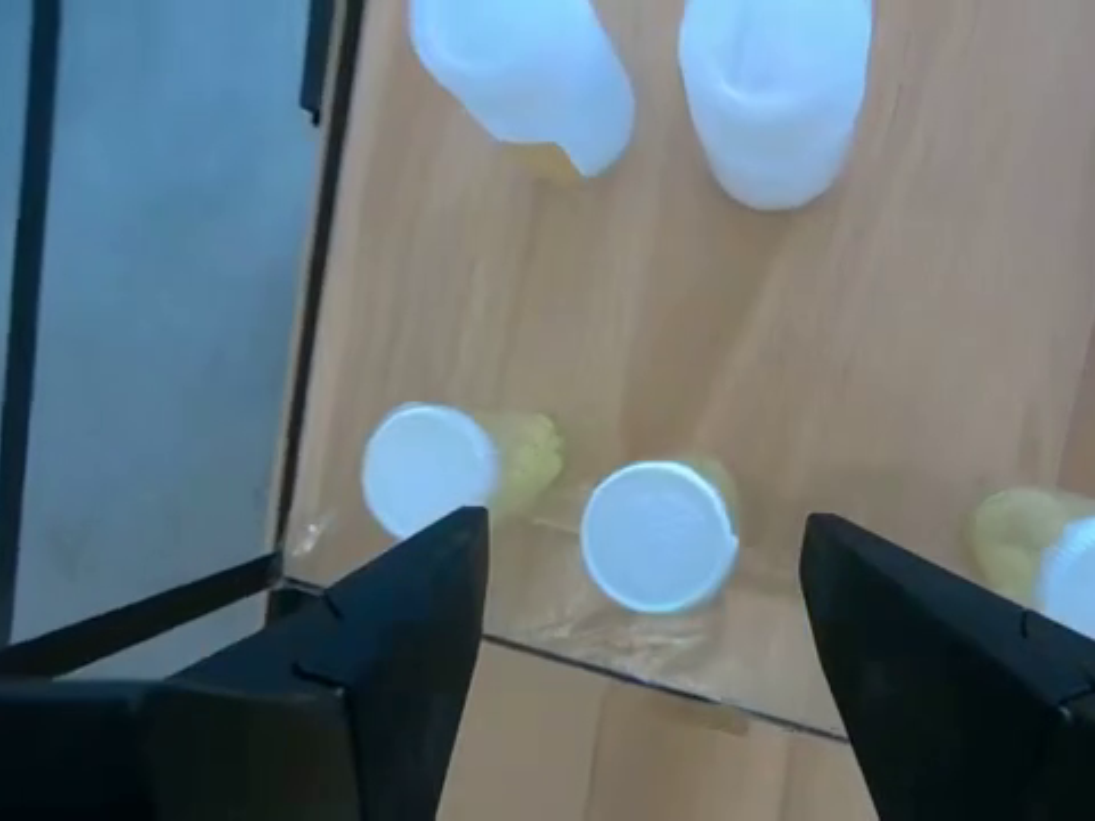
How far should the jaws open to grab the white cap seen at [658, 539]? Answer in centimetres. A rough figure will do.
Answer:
3cm
